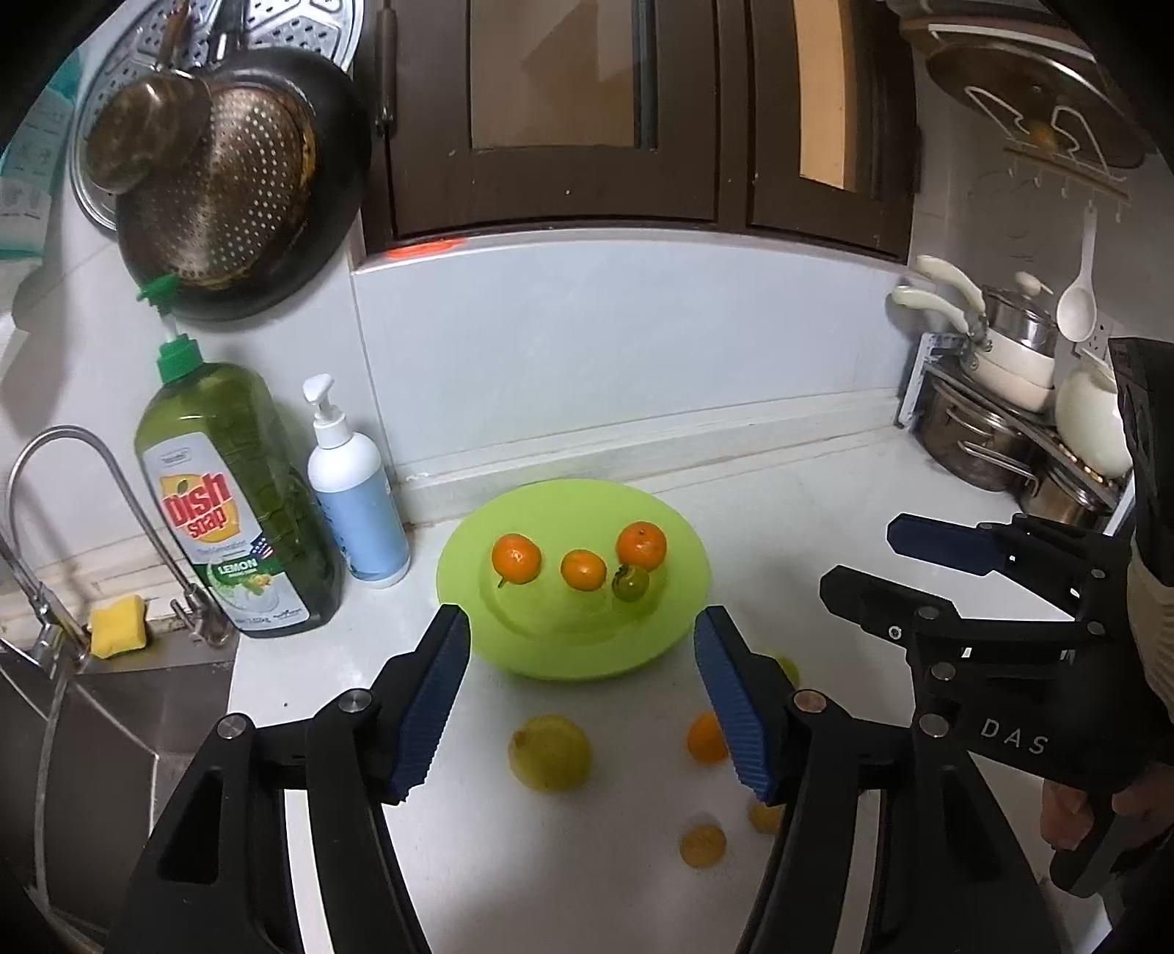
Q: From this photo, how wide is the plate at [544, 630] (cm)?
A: 22.1 cm
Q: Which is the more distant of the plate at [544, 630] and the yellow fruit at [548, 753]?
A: The plate
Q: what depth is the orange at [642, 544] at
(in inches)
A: 14.1 in
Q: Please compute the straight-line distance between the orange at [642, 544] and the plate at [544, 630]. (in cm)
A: 10.3 cm
